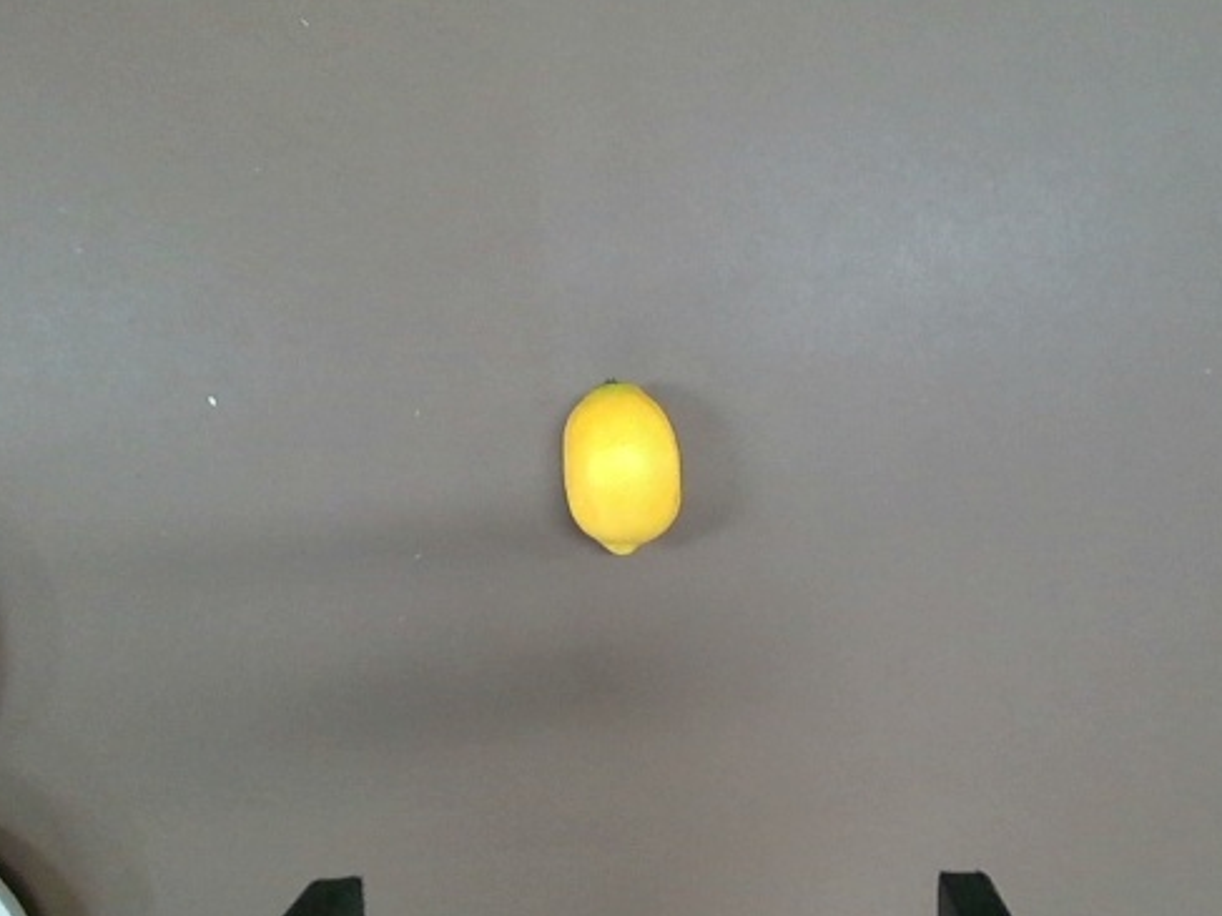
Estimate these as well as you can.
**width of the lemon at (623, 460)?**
59 mm, roughly.

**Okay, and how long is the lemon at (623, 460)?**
Around 91 mm long.

